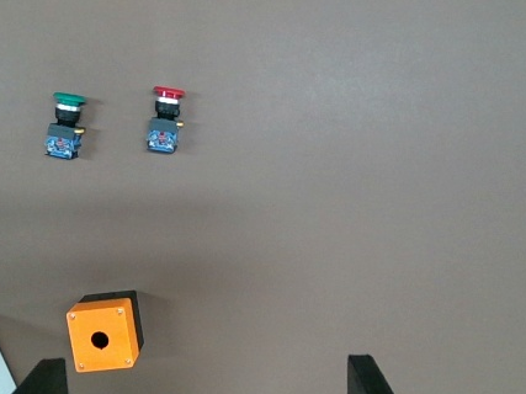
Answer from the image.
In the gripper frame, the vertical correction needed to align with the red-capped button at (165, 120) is 98 mm up.
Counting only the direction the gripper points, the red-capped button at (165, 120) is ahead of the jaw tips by 427 mm.
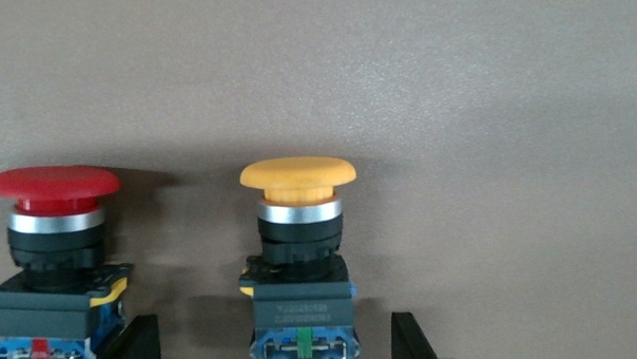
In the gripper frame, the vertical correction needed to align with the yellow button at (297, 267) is 31 mm up.
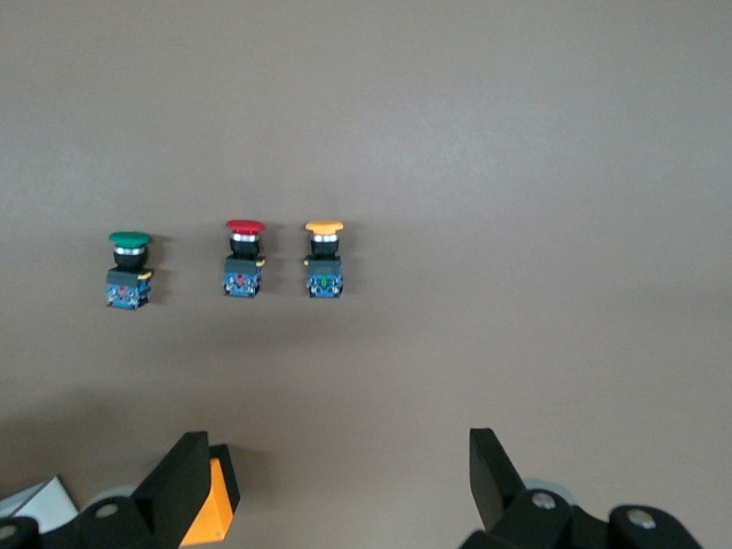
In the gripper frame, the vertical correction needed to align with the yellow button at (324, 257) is 44 mm up.
